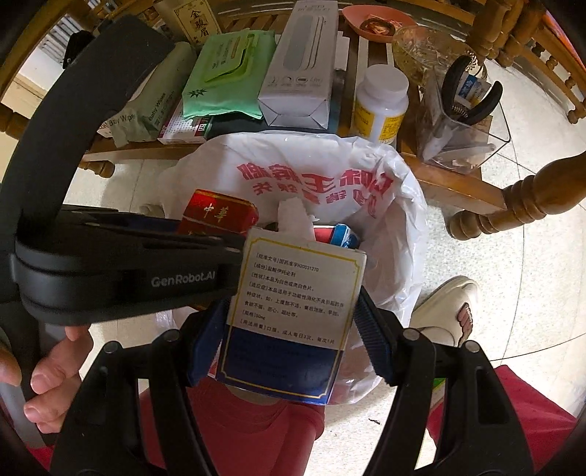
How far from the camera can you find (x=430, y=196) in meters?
0.241

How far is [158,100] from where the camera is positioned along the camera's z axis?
0.222 metres

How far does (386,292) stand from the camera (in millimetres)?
170

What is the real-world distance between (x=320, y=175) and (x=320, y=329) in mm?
155

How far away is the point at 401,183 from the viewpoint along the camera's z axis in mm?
163

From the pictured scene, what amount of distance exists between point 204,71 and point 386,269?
29.3cm

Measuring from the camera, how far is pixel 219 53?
197 mm

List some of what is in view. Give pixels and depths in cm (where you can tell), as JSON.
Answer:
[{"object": "red pack", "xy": [220, 216], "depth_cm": 15.9}, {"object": "carved chair leg", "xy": [520, 197]}]

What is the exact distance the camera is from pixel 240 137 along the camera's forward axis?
19.0 cm

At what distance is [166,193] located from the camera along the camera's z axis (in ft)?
0.626

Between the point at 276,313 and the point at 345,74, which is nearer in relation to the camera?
the point at 276,313

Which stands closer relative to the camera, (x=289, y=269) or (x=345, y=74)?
(x=289, y=269)

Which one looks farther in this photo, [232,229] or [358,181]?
[358,181]

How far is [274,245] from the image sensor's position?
10.4 cm

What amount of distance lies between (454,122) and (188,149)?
302 millimetres

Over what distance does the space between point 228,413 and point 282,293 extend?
0.838ft

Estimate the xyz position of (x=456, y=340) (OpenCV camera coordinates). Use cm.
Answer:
(24.3, 15.8, 24.5)

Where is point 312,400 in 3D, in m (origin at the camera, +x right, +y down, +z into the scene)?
(0.009, 0.079, 0.087)
